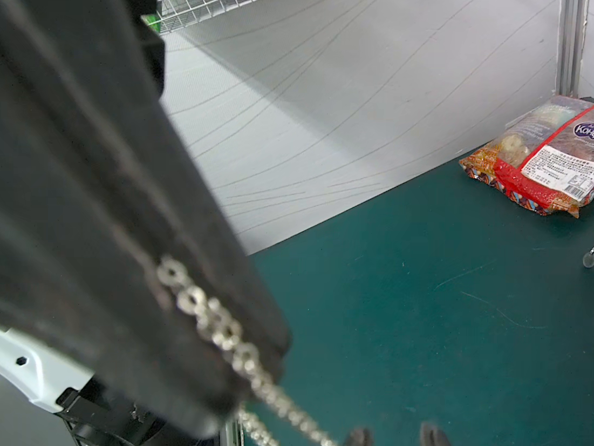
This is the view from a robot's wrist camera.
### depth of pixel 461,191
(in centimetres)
Its depth is about 56.8 centimeters.

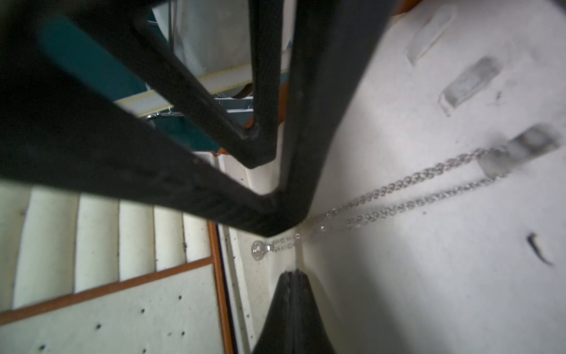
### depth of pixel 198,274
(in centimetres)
Its depth is about 11.0 centimeters.

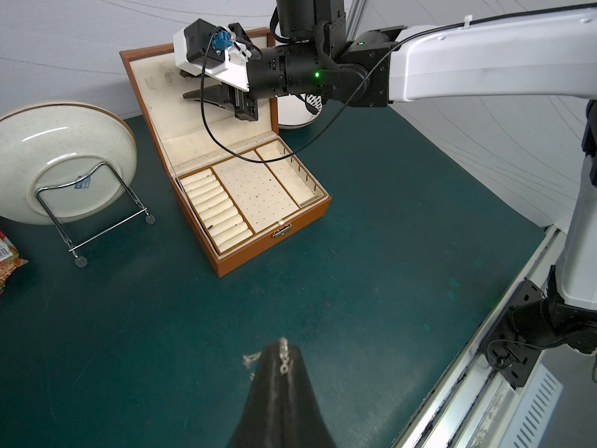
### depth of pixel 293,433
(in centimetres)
Its depth is about 6.1 centimeters.

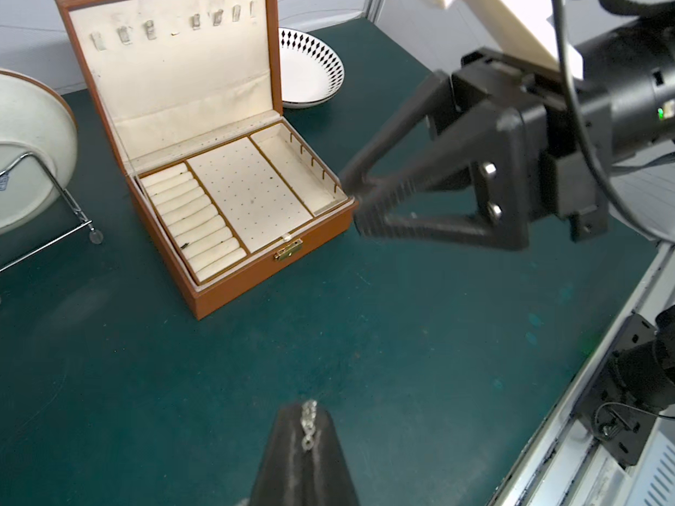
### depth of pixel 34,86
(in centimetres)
Its depth is about 28.8 centimeters.

